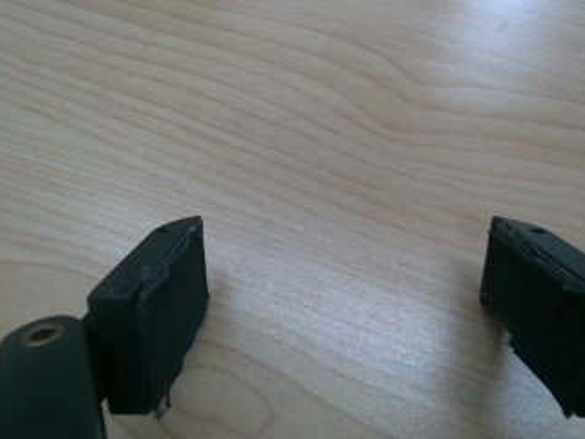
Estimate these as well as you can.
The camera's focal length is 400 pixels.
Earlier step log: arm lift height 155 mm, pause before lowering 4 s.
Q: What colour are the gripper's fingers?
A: The gripper's fingers are black.
Q: Is the spot at pixel (145, 222) in excess of 8 cm from the lens?
A: Yes
Q: Which is more close to camera, the bare worktop located at (335, 138) or the spot at pixel (439, 326)?
A: spot at pixel (439, 326)
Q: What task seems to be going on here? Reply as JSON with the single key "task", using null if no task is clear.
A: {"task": null}
Q: Which of the spot at pixel (134, 224) and the spot at pixel (549, 385) is at the greater distance from the camera?
A: spot at pixel (134, 224)
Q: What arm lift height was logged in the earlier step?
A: The logged arm lift height was 155 mm.
Q: Depth to the spot at pixel (505, 158), please. In cm, please. Just the number.
A: 12.4
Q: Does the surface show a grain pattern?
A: Yes, the surface has a visible grain pattern.
